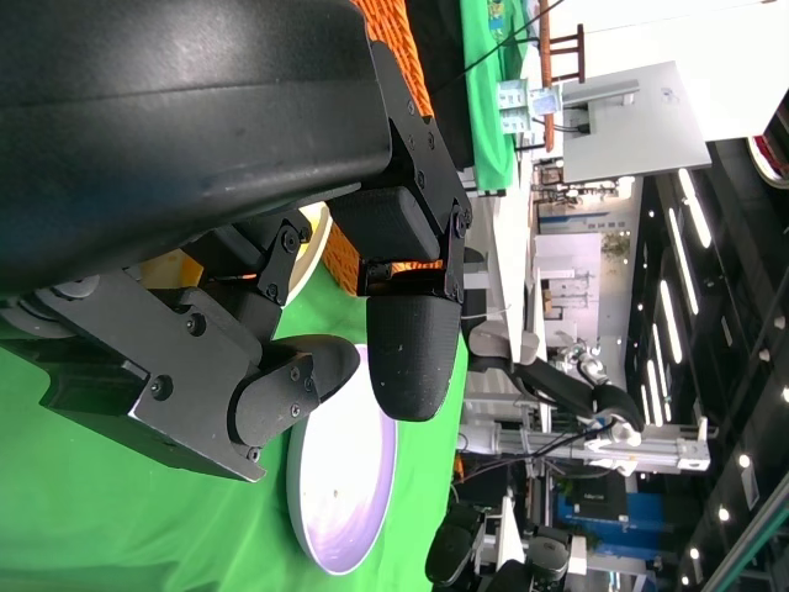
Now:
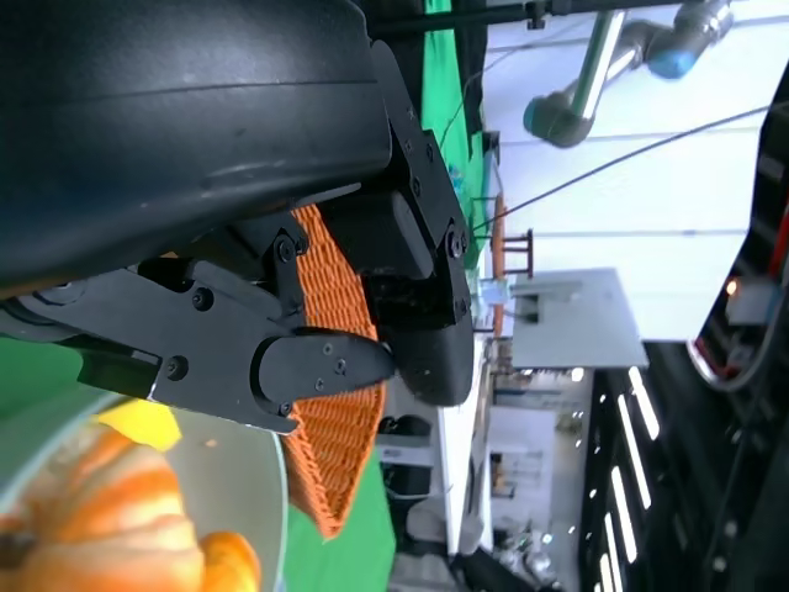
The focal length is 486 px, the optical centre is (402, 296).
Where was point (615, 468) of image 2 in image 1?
[663, 281]
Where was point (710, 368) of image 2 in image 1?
[773, 165]
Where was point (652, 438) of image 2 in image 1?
[705, 246]
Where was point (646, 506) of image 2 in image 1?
[695, 312]
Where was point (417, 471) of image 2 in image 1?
[474, 293]
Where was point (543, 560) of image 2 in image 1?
[596, 365]
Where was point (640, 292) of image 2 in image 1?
[701, 87]
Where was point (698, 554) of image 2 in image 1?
[745, 349]
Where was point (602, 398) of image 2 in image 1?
[651, 214]
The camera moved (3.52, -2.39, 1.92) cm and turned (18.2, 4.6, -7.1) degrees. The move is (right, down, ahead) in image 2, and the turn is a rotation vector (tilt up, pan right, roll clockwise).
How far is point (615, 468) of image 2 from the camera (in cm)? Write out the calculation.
Match in image 1: (663, 281)
Lens distortion: small
Without the rotation = (663, 281) rotated by (-18.2, -4.6, 7.1) degrees = (617, 468)
Parallax in x = 617 - 615 = 2 px, too small to triangulate
Depth by eye ≈ 560.9 cm
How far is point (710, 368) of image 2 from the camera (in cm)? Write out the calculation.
Match in image 1: (773, 165)
Lens distortion: small
Without the rotation = (773, 165) rotated by (-18.2, -4.6, 7.1) degrees = (712, 366)
Parallax in x = 712 - 710 = 2 px, too small to triangulate
Depth by eye ≈ 489.1 cm
